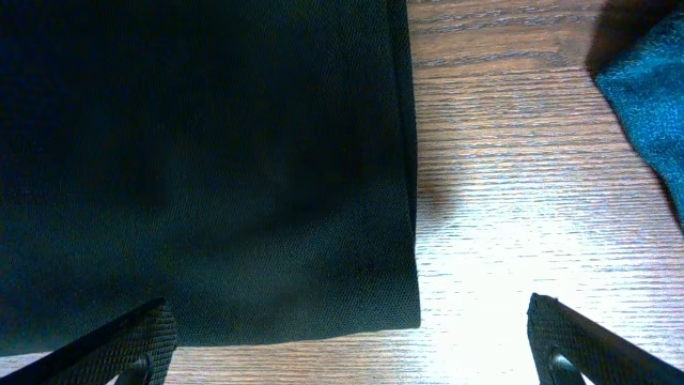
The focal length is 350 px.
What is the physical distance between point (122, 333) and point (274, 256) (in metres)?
0.058

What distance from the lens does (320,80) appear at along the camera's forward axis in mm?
113

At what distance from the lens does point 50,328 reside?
0.140 metres

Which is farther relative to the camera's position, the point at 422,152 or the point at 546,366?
the point at 422,152

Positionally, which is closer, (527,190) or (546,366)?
(546,366)

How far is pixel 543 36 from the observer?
0.108 m

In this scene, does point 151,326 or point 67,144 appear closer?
point 151,326

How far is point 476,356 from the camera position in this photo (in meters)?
0.140

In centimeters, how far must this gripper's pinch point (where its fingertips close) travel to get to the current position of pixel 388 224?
3.9

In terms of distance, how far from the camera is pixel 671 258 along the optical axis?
0.126m

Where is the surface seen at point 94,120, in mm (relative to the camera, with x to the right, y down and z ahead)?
(-85, -25, 119)

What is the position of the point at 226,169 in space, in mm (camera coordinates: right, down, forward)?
(-40, -8, 122)

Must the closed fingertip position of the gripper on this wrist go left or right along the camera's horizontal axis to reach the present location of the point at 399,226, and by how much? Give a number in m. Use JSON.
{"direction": "right", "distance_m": 0.021}

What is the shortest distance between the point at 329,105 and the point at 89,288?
0.119 m

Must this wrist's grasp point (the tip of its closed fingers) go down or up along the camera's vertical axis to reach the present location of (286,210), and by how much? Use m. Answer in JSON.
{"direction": "up", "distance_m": 0.028}

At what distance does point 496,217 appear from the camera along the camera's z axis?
124 millimetres

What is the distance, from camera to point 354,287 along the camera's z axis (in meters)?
0.124

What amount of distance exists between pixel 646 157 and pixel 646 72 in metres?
0.028

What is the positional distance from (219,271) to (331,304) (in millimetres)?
44

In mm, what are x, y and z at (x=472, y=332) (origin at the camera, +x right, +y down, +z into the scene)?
(53, 56, 137)

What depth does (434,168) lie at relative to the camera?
121 mm

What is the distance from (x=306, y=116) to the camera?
116mm

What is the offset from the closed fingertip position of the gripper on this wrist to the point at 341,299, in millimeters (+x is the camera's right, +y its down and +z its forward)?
(1, 4, 30)

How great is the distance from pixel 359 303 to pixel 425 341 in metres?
0.038

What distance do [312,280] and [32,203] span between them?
0.356ft
